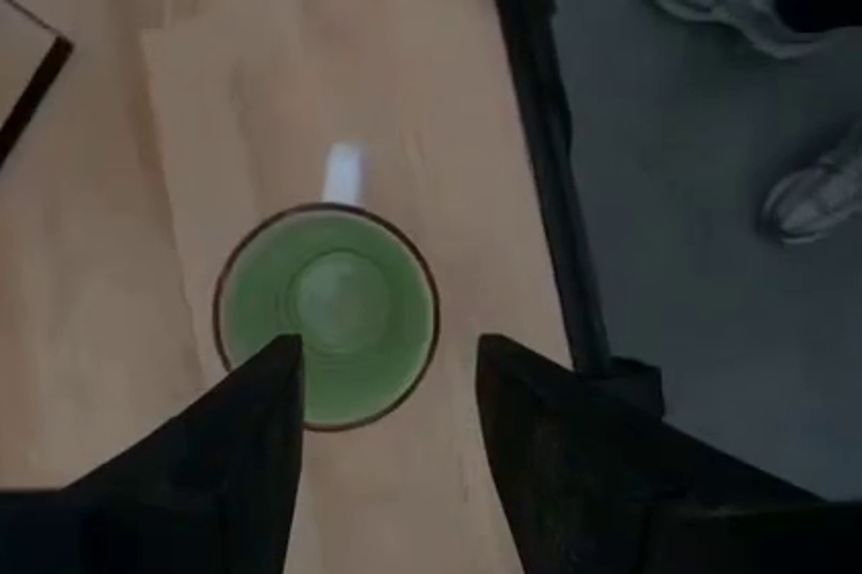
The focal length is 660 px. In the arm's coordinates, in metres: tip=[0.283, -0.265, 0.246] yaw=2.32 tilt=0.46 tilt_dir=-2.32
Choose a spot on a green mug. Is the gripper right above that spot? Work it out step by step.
Green mug: pixel (325, 315)
Where the gripper would land: (380, 346)
Offset right in the image ≈ -0.022 m
Offset up in the image ≈ 0.013 m
Image right, in the arm's axes = (cos(yaw), sin(yaw)) = (cos(2.32), sin(2.32)) = (-0.681, 0.732)
Image up, in the arm's axes = (-sin(yaw), cos(yaw)) = (-0.732, -0.681)
Move = offset right × image right + offset up × image up = -0.022 × (-0.681, 0.732) + 0.013 × (-0.732, -0.681) = (0.005, -0.025) m
New position = tip + move = (0.283, -0.265) + (0.005, -0.025) = (0.288, -0.290) m
Length of the move = √(0.005² + (-0.025)²) = 0.025 m
Lined up (within 0.02 m)? 0.025 ≥ 0.02, so no
